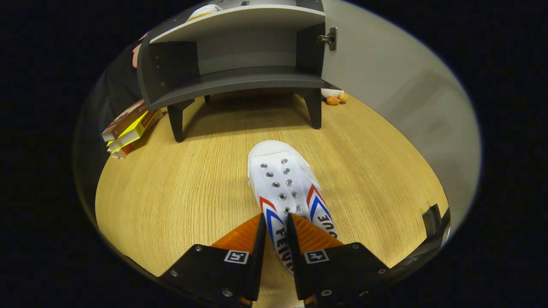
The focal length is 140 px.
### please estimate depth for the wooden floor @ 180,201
The depth is 180 millimeters.

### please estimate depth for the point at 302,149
The depth is 270 millimeters.

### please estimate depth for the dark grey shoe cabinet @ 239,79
The depth is 224 millimeters.

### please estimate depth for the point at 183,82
The depth is 261 millimeters.

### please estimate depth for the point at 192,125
The depth is 326 millimeters.

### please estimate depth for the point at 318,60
The depth is 235 millimeters.

